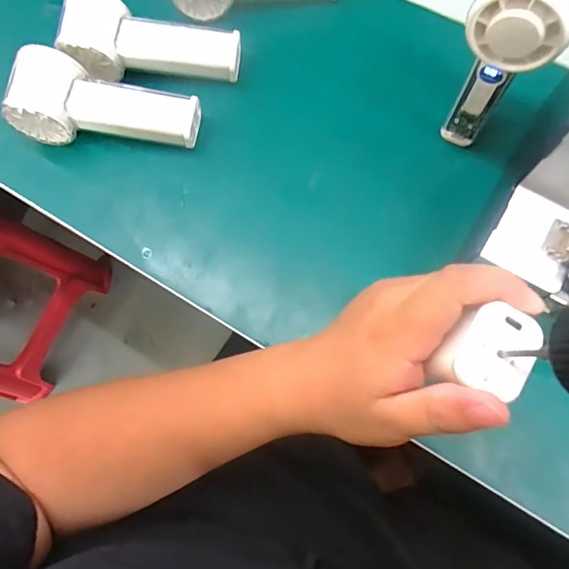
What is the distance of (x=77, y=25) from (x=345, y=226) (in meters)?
0.276

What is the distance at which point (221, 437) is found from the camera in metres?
0.268

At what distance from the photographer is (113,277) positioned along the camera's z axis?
43.43 inches

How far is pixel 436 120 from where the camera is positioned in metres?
0.395

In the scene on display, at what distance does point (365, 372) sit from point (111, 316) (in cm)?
101.1

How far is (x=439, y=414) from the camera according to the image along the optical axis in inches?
7.59

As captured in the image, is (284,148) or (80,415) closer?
(80,415)

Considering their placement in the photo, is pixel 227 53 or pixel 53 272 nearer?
pixel 227 53

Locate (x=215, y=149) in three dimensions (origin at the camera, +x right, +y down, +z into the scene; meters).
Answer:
(-0.061, -0.118, 0.396)

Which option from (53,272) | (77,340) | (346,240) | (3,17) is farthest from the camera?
(77,340)

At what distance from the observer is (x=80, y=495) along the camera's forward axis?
11.01 inches

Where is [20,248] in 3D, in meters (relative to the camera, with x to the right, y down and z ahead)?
(-0.476, -0.066, 0.824)

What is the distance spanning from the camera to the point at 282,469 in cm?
40.0

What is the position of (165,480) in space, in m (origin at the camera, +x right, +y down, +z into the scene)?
(-0.076, 0.125, 0.297)

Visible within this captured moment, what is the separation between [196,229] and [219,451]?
0.578 feet

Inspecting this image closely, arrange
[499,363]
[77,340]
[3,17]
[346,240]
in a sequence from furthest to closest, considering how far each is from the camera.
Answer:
[77,340] > [3,17] > [346,240] > [499,363]

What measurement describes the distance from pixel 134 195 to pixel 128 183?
0.013m

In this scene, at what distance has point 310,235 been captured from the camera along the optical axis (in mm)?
364

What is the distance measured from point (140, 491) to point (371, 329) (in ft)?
0.628

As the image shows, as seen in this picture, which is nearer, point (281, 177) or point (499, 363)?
point (499, 363)

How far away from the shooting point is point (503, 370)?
18.9 centimetres

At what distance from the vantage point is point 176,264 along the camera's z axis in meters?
0.368

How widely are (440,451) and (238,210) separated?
0.241 meters
